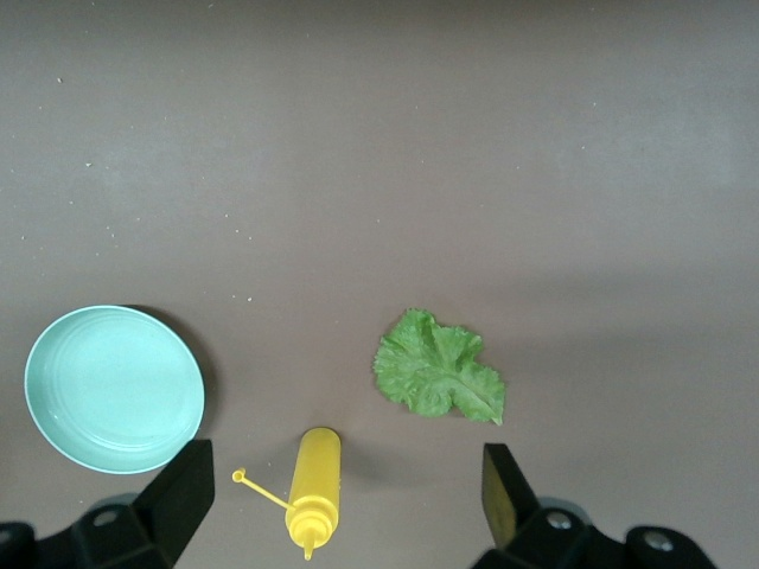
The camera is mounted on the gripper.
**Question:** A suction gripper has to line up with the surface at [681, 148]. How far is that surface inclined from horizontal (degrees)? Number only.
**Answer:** 0

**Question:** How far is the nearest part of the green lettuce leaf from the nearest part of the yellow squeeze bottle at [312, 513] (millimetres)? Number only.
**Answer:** 71

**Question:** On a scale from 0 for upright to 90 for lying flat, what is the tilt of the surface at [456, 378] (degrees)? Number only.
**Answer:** 76

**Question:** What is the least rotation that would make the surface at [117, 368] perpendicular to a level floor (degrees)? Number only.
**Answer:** 89

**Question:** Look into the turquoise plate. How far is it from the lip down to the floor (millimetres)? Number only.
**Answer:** 19

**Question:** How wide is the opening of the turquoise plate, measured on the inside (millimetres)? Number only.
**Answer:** 186

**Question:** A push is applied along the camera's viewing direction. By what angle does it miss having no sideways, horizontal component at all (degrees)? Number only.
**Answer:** 9

